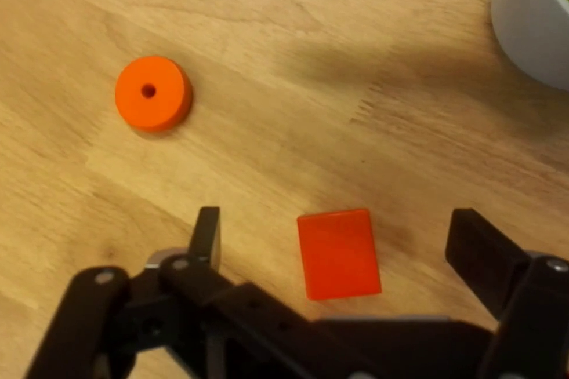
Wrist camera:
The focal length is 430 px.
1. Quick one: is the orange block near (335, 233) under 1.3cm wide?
No
